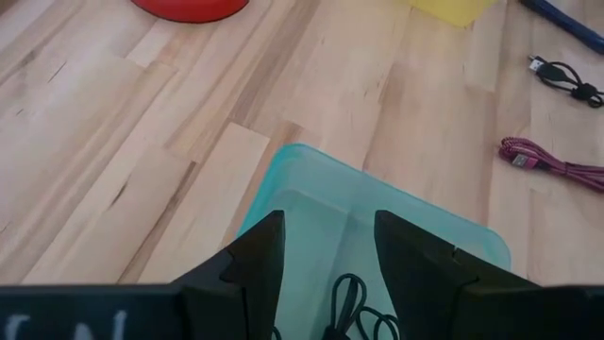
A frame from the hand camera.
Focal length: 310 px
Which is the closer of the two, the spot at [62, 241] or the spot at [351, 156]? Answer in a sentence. Between the spot at [62, 241] and the spot at [351, 156], the one more in the foreground is the spot at [62, 241].
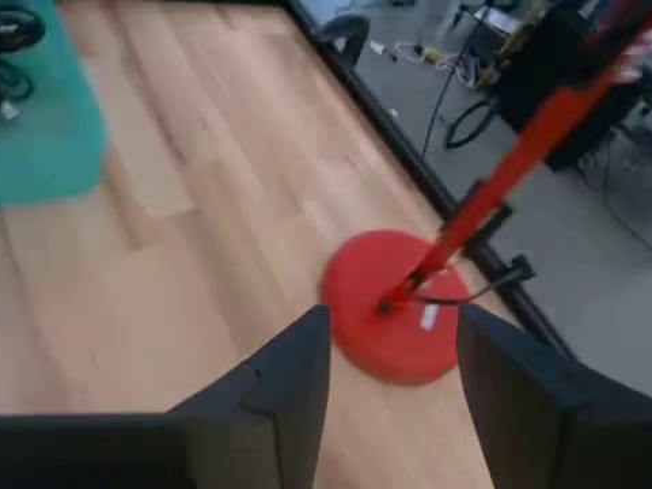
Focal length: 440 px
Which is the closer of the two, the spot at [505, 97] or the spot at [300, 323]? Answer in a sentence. Between the spot at [505, 97] and the spot at [300, 323], the one more in the foreground is the spot at [300, 323].
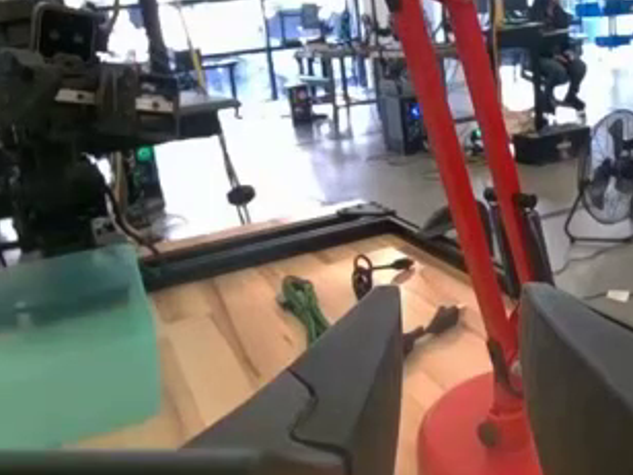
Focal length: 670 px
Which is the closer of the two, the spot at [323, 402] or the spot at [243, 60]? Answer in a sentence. Between the spot at [323, 402] and the spot at [243, 60], the one more in the foreground is the spot at [323, 402].
